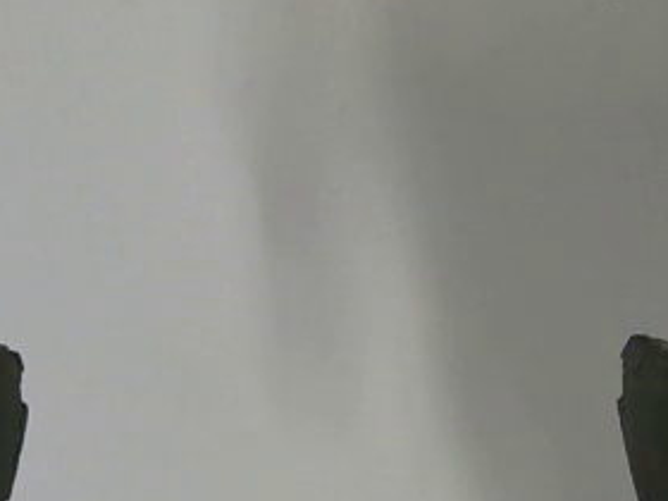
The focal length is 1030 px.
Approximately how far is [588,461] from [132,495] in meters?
0.14

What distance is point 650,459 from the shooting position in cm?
13.8

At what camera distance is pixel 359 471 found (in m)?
0.24

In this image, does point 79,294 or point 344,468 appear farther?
point 79,294

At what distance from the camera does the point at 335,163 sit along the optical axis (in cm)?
22.3

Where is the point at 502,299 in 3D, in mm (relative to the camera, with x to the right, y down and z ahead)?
(34, 10, 206)

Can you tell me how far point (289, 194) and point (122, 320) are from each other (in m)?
0.07

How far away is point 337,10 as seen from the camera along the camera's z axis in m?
0.21

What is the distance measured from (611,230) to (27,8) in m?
0.17

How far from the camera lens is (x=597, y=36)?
18.4cm

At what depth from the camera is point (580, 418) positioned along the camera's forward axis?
0.660 feet

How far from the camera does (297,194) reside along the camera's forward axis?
23.1 centimetres

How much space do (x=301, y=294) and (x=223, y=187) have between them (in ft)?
0.11

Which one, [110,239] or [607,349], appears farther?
[110,239]

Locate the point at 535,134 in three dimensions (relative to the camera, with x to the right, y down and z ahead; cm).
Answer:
(3.8, -2.2, 19.4)

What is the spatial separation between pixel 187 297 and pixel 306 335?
0.04 metres

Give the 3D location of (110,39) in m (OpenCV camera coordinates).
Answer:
(-0.056, -0.053, 0.255)

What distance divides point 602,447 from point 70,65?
162 millimetres

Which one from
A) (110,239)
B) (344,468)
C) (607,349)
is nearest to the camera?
(607,349)

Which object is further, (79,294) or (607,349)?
(79,294)

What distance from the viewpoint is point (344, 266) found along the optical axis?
22.8 cm

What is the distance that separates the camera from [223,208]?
0.24 metres

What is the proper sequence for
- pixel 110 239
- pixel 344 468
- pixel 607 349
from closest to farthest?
pixel 607 349 < pixel 344 468 < pixel 110 239
